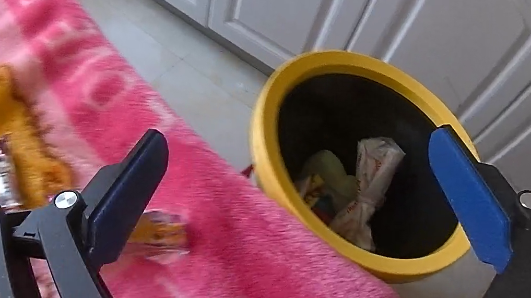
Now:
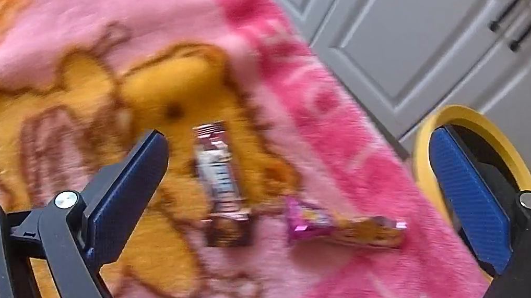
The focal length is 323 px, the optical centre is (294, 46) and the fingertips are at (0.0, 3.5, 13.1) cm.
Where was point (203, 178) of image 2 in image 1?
out of view
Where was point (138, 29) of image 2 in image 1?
out of view
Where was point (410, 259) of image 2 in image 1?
[207, 260]
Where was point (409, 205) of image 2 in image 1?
[202, 192]
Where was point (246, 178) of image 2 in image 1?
[26, 184]
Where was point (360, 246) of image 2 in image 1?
[137, 246]
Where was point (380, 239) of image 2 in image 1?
[159, 237]
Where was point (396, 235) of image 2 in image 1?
[176, 232]
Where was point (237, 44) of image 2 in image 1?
[26, 56]
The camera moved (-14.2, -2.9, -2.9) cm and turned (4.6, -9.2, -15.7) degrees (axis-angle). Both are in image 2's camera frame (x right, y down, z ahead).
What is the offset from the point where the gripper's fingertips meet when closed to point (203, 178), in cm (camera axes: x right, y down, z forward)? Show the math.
In image 1: out of view, so can't triangulate
Depth by eye ≈ 18.3 cm
Right of the camera ≈ -5.7 cm
Down from the camera ≈ 8.2 cm
Offset = (right, down, depth) - fingertips = (-5.7, 8.2, 18.3) - (0.0, 3.5, 13.1) = (-5.7, 4.7, 5.2) cm
Between the fingers? no
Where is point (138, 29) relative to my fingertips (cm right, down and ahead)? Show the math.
In image 1: out of view, so can't triangulate
Depth by eye ≈ 24.3 cm
Right of the camera ≈ -12.9 cm
Down from the camera ≈ -1.4 cm
Offset = (right, down, depth) - fingertips = (-12.9, -1.4, 24.3) - (0.0, 3.5, 13.1) = (-12.9, -4.9, 11.2) cm
Between the fingers? no
